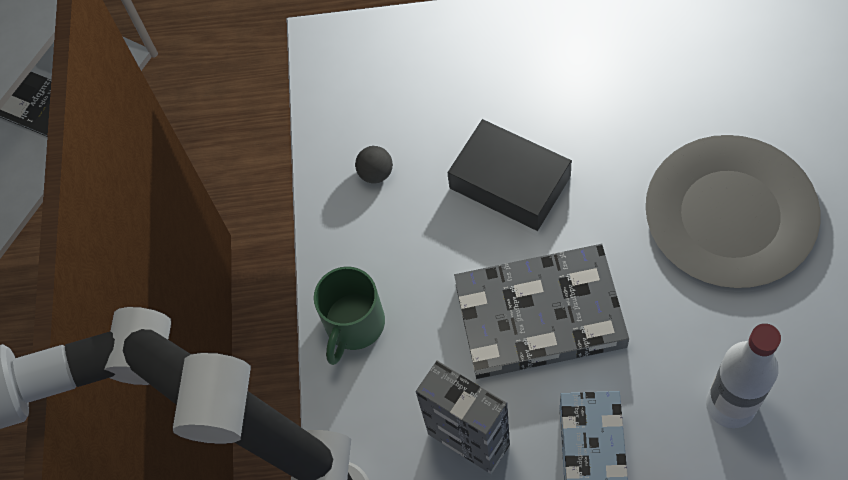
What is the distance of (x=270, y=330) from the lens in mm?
2253

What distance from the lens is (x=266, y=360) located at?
2.228 m

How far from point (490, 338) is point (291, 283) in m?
0.933

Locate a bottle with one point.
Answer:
(744, 378)

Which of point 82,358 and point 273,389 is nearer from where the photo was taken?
point 82,358

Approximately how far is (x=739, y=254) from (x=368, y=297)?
0.477 metres

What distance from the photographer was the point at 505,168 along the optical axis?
1509 millimetres

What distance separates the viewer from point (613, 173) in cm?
154.5

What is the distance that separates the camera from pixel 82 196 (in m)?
1.469

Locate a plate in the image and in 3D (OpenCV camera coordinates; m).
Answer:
(733,211), at (0.401, -0.037, 1.502)

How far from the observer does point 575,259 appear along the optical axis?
146.1 cm

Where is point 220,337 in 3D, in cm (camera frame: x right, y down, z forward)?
(-37.8, 18.1, 215.5)

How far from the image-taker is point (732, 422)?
53.74 inches

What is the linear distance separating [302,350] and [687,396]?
0.482 metres

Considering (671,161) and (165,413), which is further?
(165,413)

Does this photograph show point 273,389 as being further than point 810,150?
Yes

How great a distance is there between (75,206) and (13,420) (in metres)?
0.341

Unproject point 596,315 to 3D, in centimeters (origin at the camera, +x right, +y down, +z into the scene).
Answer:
(21.2, 9.3, 142.7)

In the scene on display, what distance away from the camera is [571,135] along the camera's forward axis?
5.166 feet
